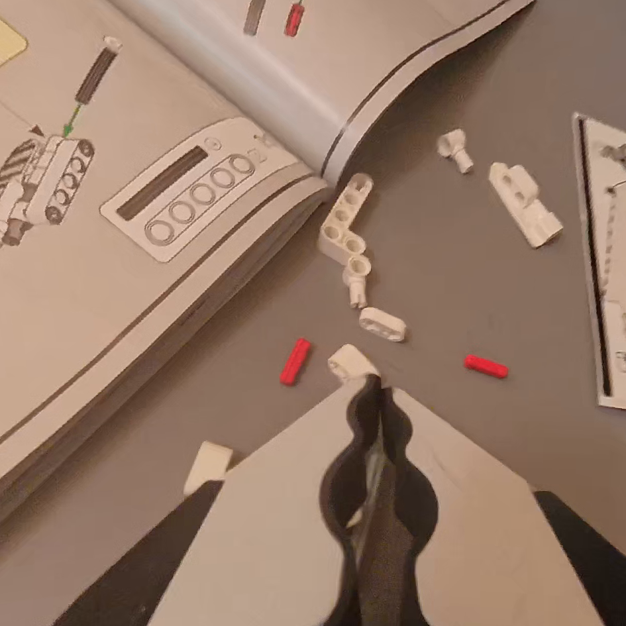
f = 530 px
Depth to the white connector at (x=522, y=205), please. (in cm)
21.7 cm
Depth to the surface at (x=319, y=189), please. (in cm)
17.9 cm
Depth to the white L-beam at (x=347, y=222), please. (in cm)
18.6 cm
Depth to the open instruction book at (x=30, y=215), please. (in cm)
15.1 cm
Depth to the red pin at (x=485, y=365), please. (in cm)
17.6 cm
